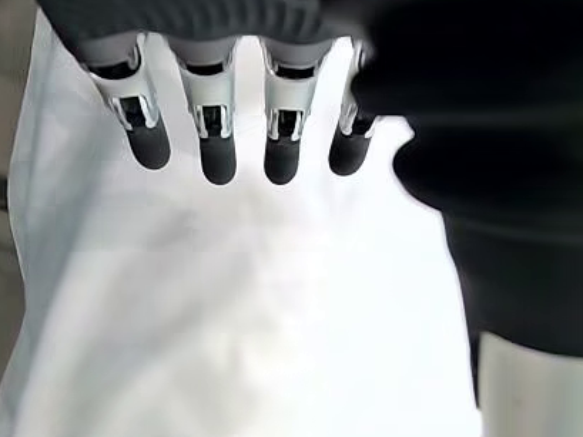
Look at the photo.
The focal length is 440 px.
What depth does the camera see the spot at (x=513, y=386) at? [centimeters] About 6.8 cm
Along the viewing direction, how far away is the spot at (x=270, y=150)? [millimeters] About 161 mm
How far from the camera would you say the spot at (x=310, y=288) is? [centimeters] About 21.5 cm
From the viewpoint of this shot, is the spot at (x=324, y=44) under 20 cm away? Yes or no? Yes
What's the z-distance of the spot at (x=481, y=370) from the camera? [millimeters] About 73 mm
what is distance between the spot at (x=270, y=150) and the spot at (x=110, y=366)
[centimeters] About 11.8 cm
